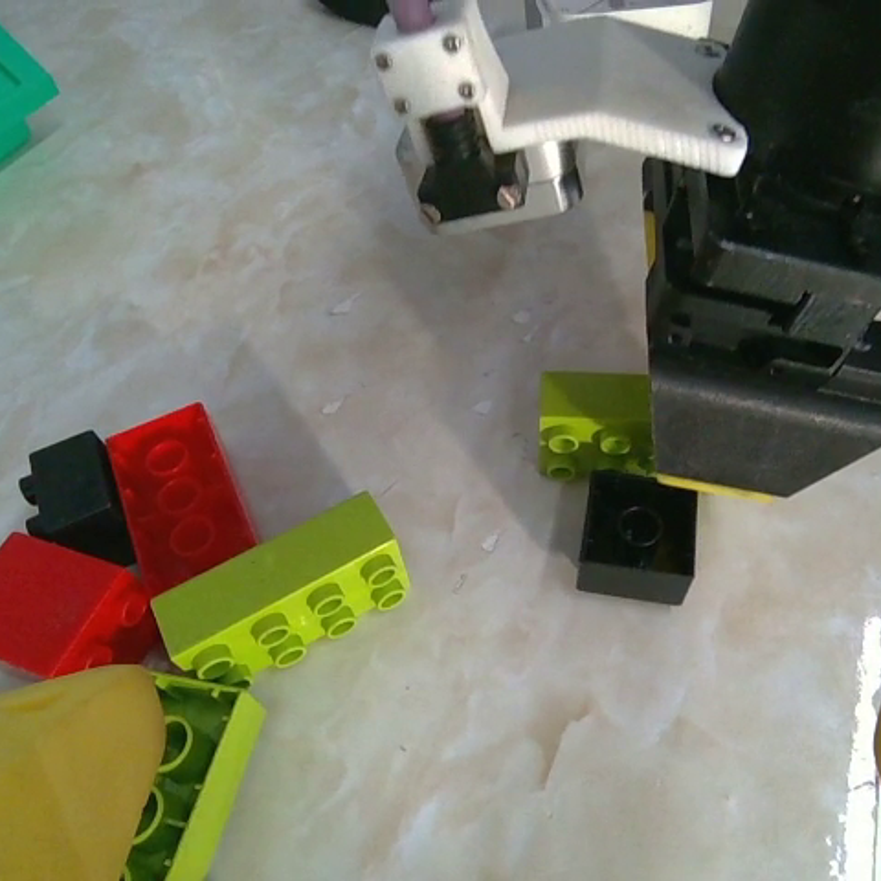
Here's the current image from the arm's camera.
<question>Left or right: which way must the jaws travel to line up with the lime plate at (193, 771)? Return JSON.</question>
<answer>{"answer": "left"}</answer>
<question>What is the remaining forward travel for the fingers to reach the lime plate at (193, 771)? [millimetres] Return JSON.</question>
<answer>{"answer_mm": 52}</answer>
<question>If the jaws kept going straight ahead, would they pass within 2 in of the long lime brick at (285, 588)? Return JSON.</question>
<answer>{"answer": false}</answer>
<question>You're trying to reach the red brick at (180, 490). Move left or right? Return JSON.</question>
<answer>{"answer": "left"}</answer>
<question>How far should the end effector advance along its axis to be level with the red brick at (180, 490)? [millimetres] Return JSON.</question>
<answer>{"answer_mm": 123}</answer>
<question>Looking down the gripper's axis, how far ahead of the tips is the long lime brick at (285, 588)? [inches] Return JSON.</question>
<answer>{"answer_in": 3.3}</answer>
